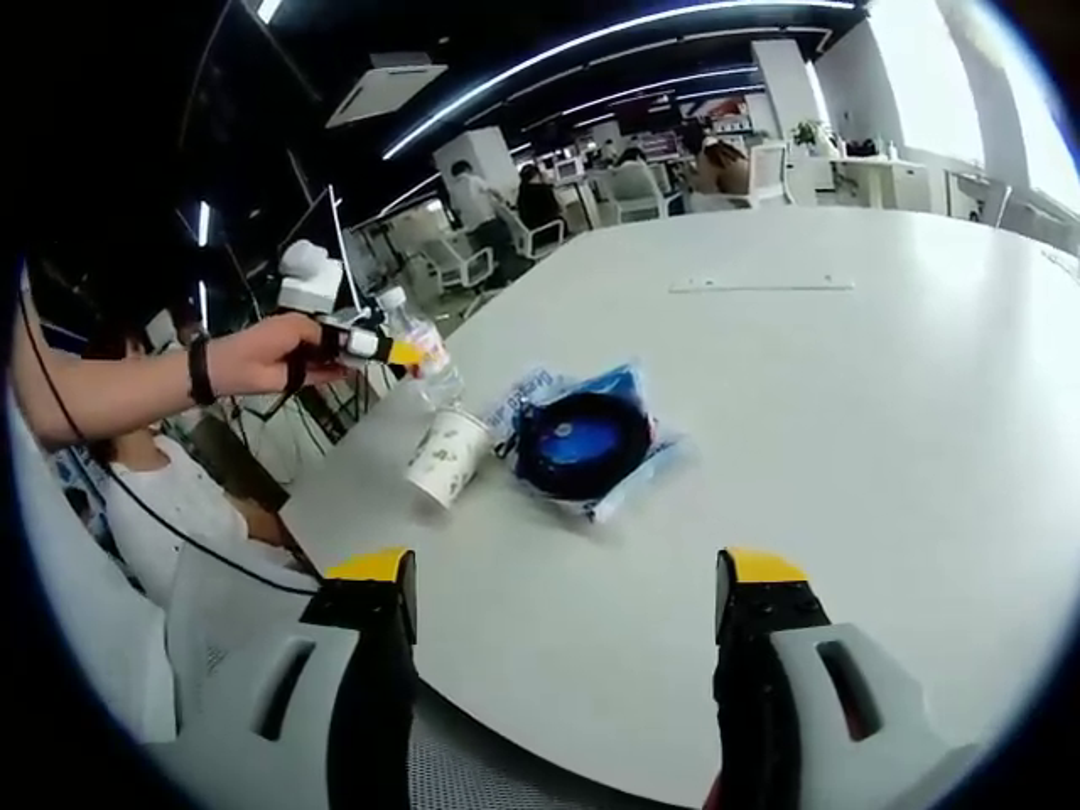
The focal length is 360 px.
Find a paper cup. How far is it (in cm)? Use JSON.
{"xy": [448, 456], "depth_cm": 30.0}
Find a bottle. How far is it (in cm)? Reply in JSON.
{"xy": [441, 383], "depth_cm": 42.9}
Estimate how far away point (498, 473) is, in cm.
33.1
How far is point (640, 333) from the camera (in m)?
0.449
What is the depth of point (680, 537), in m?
0.215
